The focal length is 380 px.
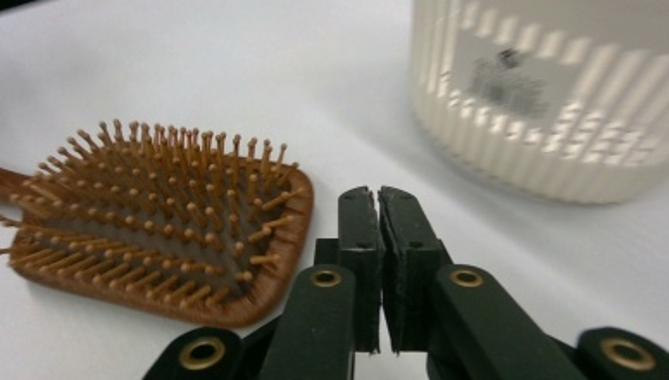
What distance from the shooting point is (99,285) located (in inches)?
5.90

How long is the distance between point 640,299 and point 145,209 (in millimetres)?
212

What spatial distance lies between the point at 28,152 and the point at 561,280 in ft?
0.963

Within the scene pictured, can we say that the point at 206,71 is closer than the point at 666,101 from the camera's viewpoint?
No

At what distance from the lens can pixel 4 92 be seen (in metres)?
0.266

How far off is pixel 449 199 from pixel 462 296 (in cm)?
13.2

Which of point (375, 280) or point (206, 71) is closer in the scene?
point (375, 280)

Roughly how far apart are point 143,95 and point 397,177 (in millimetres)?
181

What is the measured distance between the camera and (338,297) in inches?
2.42

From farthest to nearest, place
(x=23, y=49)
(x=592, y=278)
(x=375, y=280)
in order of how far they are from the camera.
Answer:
1. (x=23, y=49)
2. (x=592, y=278)
3. (x=375, y=280)

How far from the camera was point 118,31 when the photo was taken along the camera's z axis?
31.4 centimetres

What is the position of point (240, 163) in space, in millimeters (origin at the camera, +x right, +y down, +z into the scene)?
(-46, -13, 184)

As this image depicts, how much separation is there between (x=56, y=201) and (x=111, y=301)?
2.22 inches

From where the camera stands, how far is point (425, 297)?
0.073m

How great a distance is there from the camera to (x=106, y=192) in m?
0.172

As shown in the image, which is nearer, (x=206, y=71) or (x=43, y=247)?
(x=43, y=247)

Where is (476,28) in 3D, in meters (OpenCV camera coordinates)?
(0.056, -0.063, 0.145)

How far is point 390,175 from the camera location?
199mm

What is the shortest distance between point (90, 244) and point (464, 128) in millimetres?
176

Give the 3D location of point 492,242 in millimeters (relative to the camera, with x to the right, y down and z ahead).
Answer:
(72, 24, 170)

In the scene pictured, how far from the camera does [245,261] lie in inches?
5.93

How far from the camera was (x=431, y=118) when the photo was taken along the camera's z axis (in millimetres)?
200

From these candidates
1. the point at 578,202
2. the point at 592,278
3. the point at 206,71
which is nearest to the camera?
the point at 592,278
